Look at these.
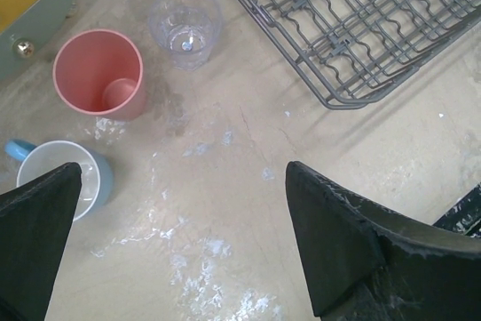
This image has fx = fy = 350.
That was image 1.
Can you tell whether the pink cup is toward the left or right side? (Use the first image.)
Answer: Left.
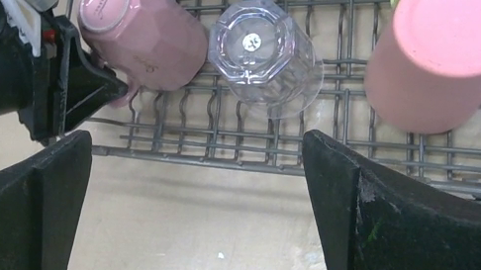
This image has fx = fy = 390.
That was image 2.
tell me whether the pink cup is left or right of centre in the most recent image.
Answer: Right.
